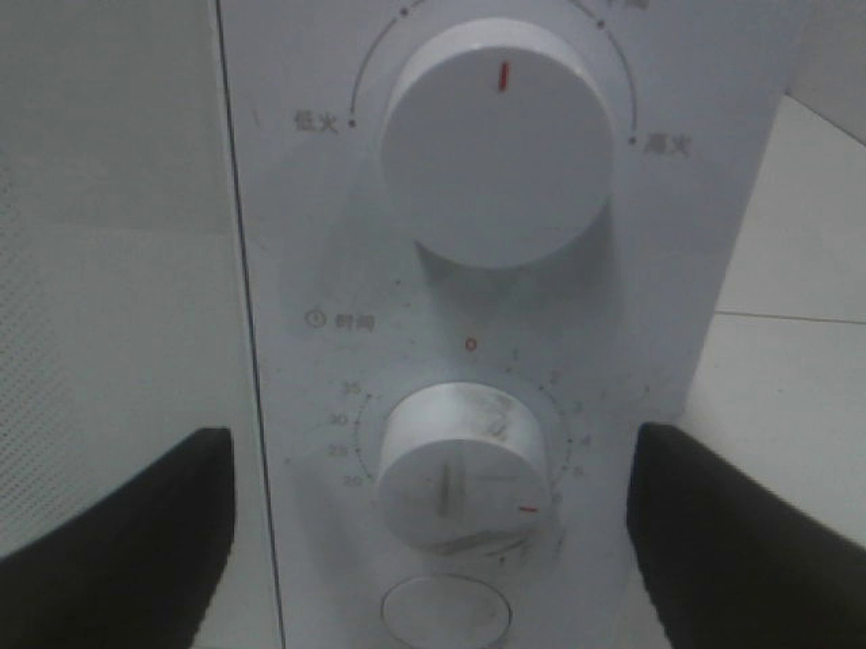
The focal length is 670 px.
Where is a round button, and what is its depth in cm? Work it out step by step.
Pixel: (443, 611)
Endpoints: (382, 611), (509, 611)
Apparent size = 509 - 382 = 127 px
Real size: about 3.5 cm
Depth = focal length * real size / apparent size = 670 * 3.5 / 127 = 18.5 cm
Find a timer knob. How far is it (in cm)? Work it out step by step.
Pixel: (462, 486)
Endpoints: (452, 383), (468, 549)
Apparent size = sqrt((468 - 452)^2 + (549 - 383)^2) = 167 px
Real size: about 3.7 cm
Depth = focal length * real size / apparent size = 670 * 3.7 / 167 = 14.8 cm
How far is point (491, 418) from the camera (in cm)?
13.8
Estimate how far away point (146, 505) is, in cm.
8.8
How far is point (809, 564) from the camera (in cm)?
7.5
